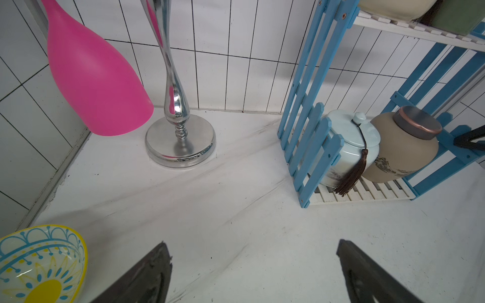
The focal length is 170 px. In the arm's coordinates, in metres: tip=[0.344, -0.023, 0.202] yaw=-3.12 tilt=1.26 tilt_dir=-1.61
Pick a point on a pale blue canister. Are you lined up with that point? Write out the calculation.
Pale blue canister: at (349, 147)
Spot straight below the gripper: (223, 296)
Offset right in the picture ≈ 0.177 m
Offset up in the picture ≈ 0.169 m
Picture right, in the arm's axes = (cos(yaw), sin(yaw)) = (cos(-3.12), sin(-3.12)) = (-1.000, -0.022)
Picture up, in the arm's axes = (-sin(yaw), cos(yaw)) = (0.022, -1.000)
Move = offset right × picture right + offset up × picture up = 0.177 × (-1.000, -0.022) + 0.169 × (0.022, -1.000) = (-0.173, -0.173) m
New position = tip + move = (0.344, -0.023) + (-0.173, -0.173) = (0.171, -0.196) m
Distance to move = √((-0.173)² + (-0.173)²) = 0.245 m
Lined up (within 0.02 m)? 0.245 ≥ 0.02, so no
